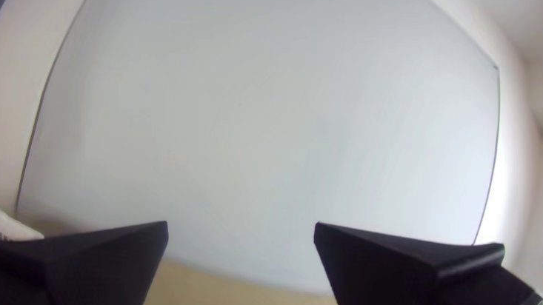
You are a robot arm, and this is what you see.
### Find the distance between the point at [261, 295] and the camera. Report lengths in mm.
521

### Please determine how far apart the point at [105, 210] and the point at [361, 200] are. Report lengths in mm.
761

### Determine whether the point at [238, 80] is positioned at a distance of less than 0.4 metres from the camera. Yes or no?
No.

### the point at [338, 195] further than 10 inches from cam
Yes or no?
Yes.

